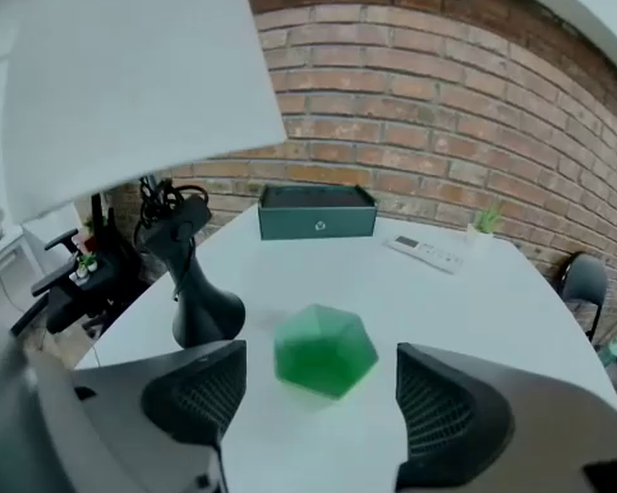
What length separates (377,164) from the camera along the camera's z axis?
0.47 meters

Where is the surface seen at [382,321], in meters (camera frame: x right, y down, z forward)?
(0.097, 0.099, 0.236)

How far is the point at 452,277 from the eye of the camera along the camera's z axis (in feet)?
0.99

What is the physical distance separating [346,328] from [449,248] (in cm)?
32.8

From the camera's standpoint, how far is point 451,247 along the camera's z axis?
15.14 inches

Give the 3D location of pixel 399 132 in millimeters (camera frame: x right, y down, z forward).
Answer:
(219, -283, 409)

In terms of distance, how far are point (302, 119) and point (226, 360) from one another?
540 mm

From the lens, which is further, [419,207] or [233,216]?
[233,216]

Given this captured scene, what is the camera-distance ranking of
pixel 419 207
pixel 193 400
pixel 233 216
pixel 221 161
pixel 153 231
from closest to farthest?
pixel 193 400
pixel 153 231
pixel 419 207
pixel 221 161
pixel 233 216

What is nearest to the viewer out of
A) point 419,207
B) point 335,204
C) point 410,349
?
point 410,349

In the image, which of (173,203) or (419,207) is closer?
(173,203)

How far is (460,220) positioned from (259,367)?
602 millimetres

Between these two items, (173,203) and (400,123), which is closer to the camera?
(173,203)

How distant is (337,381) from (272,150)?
55.2 cm

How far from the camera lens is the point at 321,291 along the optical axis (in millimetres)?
284

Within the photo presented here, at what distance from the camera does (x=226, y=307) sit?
226 mm

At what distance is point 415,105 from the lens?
1.196ft

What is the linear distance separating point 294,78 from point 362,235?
431 mm

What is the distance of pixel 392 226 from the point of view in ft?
1.54

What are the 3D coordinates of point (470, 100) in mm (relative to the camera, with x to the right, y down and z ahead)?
(382, -357, 312)

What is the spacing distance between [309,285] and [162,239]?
8.23 inches

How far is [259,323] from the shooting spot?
23.6 cm

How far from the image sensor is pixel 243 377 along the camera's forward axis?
0.278 ft
